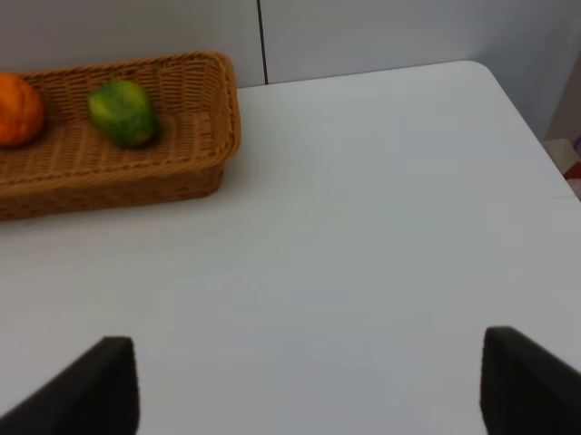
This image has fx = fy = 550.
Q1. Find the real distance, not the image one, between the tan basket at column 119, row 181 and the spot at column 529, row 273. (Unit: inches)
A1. 13.9 in.

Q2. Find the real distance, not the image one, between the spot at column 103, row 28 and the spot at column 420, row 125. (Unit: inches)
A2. 14.1 in.

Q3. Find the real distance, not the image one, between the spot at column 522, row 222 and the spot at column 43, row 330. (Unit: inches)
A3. 16.4 in.

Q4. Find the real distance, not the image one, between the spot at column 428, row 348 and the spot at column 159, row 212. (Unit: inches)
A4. 11.1 in.

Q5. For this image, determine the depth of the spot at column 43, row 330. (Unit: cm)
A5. 44.8 cm.

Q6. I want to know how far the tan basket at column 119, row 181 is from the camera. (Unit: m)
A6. 0.479 m.

